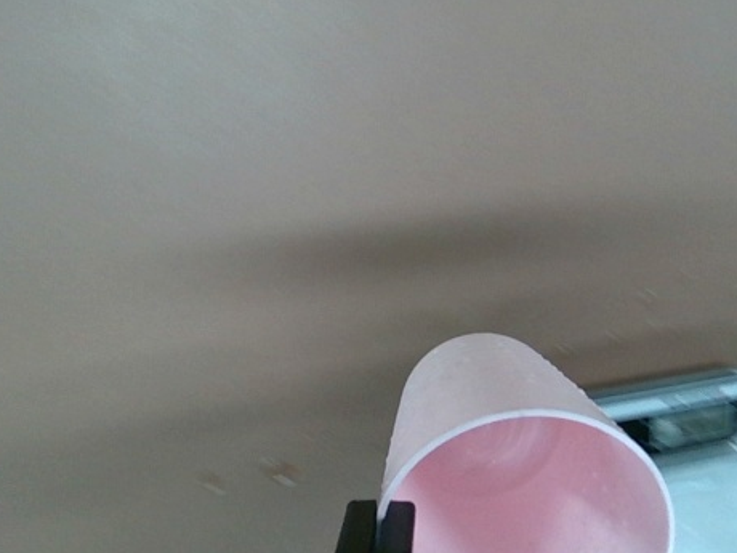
If I'm looking through this camera, how far away is the pink cup at column 518, row 491 in m?
It's about 0.217 m away.
Using depth, how far is the surface at column 651, row 265 from the pink cup at column 518, row 491 in m?
0.210 m
distance camera the scale at column 700, row 467
Give it in m.
That's 0.362 m.
Checking: how far is the surface at column 132, row 436 from my camera right now in m?
Roughly 0.368 m.
